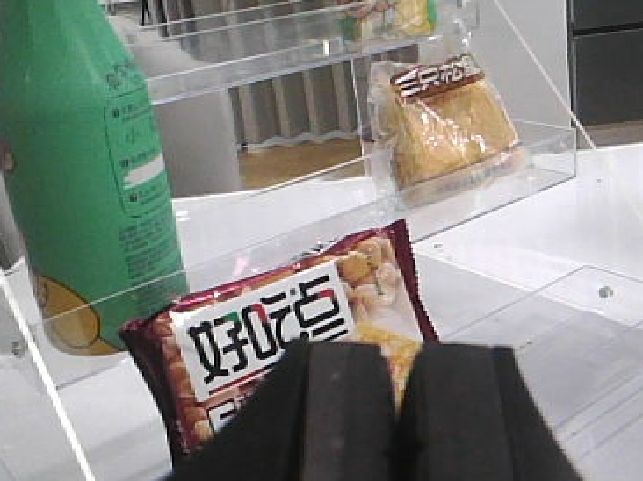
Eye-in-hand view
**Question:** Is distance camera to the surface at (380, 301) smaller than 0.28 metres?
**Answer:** No.

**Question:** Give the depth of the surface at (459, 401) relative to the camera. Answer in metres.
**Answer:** Depth: 0.095 metres.

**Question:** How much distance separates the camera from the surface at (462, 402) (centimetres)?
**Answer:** It's roughly 9.5 centimetres from the lens.

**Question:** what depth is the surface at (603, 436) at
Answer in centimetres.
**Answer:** Looks like 46.4 centimetres.

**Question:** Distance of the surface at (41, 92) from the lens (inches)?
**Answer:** Around 13.5 inches.

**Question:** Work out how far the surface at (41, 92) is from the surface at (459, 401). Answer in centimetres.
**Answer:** Just about 28.6 centimetres.

